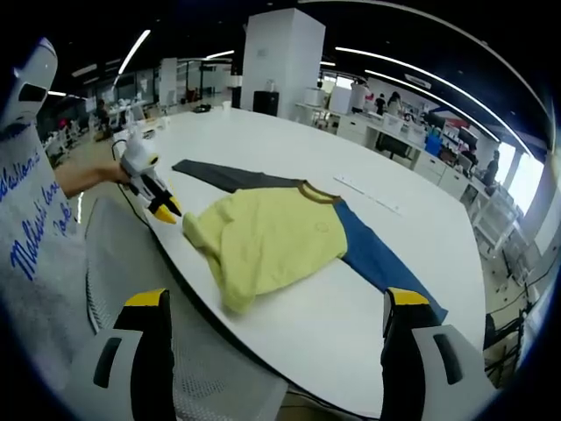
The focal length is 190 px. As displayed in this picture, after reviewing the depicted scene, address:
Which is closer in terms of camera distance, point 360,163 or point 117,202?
point 117,202

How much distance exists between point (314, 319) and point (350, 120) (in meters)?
2.496

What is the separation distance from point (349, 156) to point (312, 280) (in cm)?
73.9

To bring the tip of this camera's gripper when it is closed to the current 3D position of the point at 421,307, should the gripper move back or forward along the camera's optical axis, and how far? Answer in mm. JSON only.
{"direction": "back", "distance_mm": 60}

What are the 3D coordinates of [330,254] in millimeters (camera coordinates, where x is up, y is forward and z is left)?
(-89, 367, -111)

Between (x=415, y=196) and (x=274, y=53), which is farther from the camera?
(x=274, y=53)

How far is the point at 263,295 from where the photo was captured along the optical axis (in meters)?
0.297

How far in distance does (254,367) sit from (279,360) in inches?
1.49

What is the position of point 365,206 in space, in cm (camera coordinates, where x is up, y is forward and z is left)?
(1.6, 53.9, -28.0)

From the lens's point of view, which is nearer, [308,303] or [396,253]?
[308,303]

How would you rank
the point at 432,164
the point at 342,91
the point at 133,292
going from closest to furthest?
the point at 133,292 → the point at 432,164 → the point at 342,91

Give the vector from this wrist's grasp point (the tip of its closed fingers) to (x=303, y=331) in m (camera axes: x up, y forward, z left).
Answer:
(-0.137, 0.123, -0.031)

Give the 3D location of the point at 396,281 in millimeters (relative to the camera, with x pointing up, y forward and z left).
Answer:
(-155, 327, -264)

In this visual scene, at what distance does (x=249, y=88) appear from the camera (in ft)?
9.266

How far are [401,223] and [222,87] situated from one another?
271.19 inches

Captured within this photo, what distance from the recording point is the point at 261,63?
241.6 cm

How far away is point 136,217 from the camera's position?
395mm

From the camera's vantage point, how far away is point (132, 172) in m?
0.275

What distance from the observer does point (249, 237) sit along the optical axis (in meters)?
0.378

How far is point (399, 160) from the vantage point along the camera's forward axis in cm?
286.4

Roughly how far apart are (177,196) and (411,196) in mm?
880

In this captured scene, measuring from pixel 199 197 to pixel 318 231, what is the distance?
32.9cm

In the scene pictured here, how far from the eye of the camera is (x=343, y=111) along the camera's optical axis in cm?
219.4

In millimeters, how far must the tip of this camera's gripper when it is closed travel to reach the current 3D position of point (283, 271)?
184

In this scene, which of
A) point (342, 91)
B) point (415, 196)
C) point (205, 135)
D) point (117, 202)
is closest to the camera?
point (117, 202)

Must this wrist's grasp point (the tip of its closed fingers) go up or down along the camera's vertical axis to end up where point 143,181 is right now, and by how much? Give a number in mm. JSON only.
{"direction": "up", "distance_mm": 116}

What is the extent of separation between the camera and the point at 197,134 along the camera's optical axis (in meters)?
0.915
